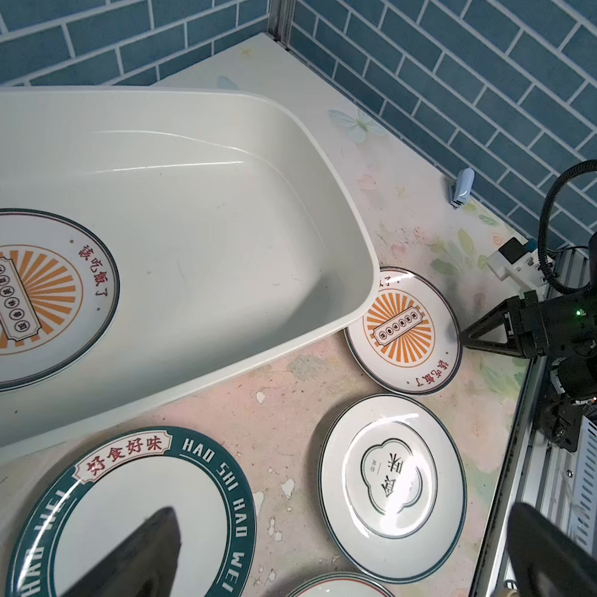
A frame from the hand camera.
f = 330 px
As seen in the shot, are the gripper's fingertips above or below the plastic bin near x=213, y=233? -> below
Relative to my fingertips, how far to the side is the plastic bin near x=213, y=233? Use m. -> 0.159 to the left
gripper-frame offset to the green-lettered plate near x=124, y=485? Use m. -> 0.192 to the left, 0.167 down, 0.151 forward
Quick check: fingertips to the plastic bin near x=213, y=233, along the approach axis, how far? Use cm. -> 37.3
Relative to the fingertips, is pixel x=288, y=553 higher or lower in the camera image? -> lower
